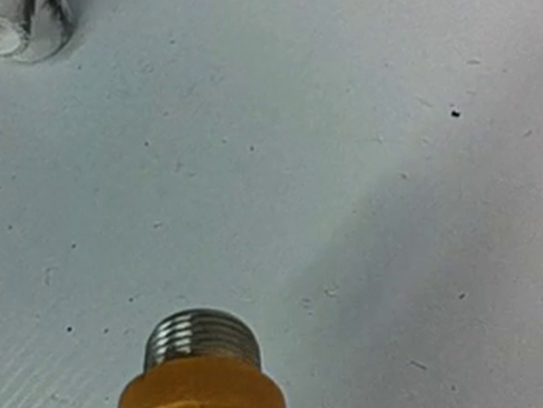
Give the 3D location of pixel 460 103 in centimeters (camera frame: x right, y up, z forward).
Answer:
(7.9, 4.1, 26.4)

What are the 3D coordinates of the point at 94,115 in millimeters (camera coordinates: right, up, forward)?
(-75, 38, 270)

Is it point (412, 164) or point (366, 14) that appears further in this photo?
point (366, 14)

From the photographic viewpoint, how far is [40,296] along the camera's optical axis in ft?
0.81

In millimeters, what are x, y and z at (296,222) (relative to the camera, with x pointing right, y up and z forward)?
(9, -7, 250)

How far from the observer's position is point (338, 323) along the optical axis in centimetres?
23.7

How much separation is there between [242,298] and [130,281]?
0.04m

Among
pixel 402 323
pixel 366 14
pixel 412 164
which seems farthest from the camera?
pixel 366 14

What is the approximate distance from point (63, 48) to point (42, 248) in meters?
0.10

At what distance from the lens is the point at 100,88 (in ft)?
0.90

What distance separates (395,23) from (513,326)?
136mm

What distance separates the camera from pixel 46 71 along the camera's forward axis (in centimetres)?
27.9

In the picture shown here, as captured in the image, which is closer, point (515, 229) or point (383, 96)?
point (515, 229)

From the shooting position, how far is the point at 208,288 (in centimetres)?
24.4

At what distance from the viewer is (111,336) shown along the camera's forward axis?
239 millimetres

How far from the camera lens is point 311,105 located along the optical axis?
0.873ft

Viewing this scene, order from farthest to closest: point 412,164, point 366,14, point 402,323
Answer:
point 366,14 > point 412,164 > point 402,323

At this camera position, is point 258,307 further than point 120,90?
No

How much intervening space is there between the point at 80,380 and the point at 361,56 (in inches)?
6.83

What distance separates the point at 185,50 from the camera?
0.28 meters

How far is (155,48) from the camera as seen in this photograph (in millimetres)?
279

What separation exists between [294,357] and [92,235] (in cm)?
9.2

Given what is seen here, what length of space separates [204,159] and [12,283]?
0.303ft
